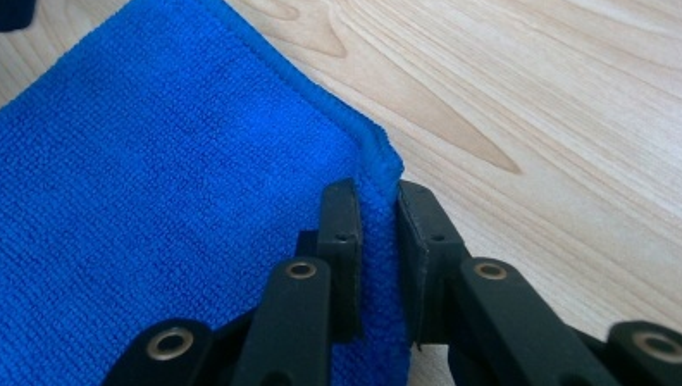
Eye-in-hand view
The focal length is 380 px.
The distance between the lens and the surface at column 322, row 37 is 5 inches.
The picture puts the surface at column 558, row 43 at a depth of 5 inches.
The estimated distance from the surface at column 662, row 188 to the surface at column 74, row 178 is 7 inches.
From where the picture was taken, the surface at column 579, row 85 is about 5 inches away.
The distance from the camera to the surface at column 74, row 178 comes out to 4 inches.
A string stretched from the surface at column 558, row 43 to the surface at column 328, row 283 would measure 5 inches.
Measured from the camera, the surface at column 674, row 224 is 4 inches away.
